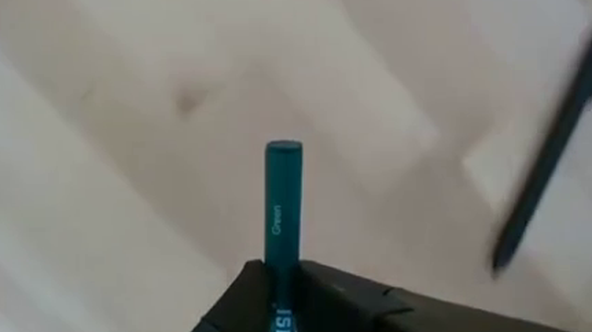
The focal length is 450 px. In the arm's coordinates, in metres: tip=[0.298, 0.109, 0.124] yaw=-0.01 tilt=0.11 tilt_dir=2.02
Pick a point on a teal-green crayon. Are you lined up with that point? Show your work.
Teal-green crayon: at (283, 218)
Where the gripper would land: (278, 173)
Error right in the image ≈ -0.001 m
Error up in the image ≈ 0.017 m (measured parallel to the ground, though from here the point appears below the landing spot)
Image right, in the arm's axes = (cos(yaw), sin(yaw)) = (cos(-0.01), sin(-0.01)) = (1.000, -0.010)
Image up, in the arm's axes = (-sin(yaw), cos(yaw)) = (0.010, 1.000)
Move = error right × image right + error up × image up = -0.001 × (1.000, -0.010) + 0.017 × (0.010, 1.000) = (-0.001, 0.017) m
Target = tip + move = (0.298, 0.109) + (-0.001, 0.017) = (0.297, 0.126) m
Distance to move = √((-0.001)² + 0.017²) = 0.017 m
Lined up (within 0.02 m)? 0.017 < 0.02, so yes
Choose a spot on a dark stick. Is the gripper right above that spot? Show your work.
Dark stick: at (558, 143)
Where the gripper would land: (278, 173)
Error right in the image ≈ 0.151 m
Error up in the image ≈ 0.019 m
Image right, in the arm's axes = (cos(yaw), sin(yaw)) = (cos(-0.01), sin(-0.01)) = (1.000, -0.010)
Image up, in the arm's axes = (-sin(yaw), cos(yaw)) = (0.010, 1.000)
Move = error right × image right + error up × image up = 0.151 × (1.000, -0.010) + 0.019 × (0.010, 1.000) = (0.151, 0.017) m
Target = tip + move = (0.298, 0.109) + (0.151, 0.017) = (0.449, 0.126) m
Distance to move = √(0.151² + 0.017²) = 0.152 m
Lined up (within 0.02 m)? 0.152 ≥ 0.02, so no
